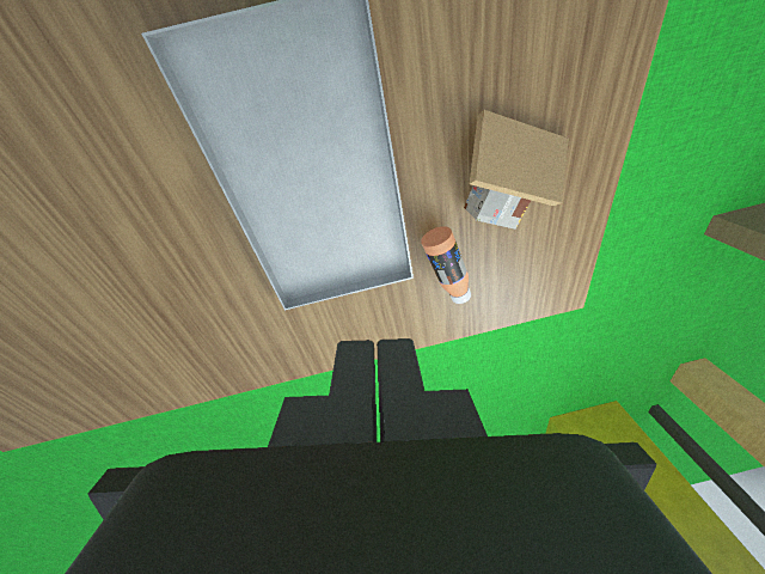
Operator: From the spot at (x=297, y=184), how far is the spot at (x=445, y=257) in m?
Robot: 0.204
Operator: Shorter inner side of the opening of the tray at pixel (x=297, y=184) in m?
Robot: 0.185
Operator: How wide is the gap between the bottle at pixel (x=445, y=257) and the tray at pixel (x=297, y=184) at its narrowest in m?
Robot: 0.019
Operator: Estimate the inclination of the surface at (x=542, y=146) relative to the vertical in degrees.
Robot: 55
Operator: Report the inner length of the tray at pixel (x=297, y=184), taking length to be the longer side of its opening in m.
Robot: 0.305
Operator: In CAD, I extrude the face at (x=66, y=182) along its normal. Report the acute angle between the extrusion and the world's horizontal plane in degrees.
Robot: 90
